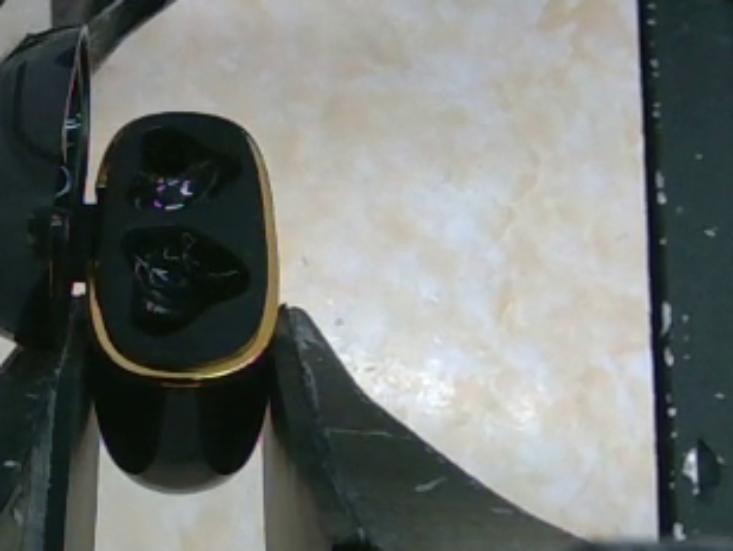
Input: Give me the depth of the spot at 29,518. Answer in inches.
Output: Close to 3.1 inches.
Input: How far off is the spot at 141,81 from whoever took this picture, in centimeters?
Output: Close to 44.1 centimeters.
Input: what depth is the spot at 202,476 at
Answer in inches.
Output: 4.9 inches from the camera.
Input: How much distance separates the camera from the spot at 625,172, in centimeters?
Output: It's about 49.7 centimeters away.
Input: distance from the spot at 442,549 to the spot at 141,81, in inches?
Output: ~15.6 inches
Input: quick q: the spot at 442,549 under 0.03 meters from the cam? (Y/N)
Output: N
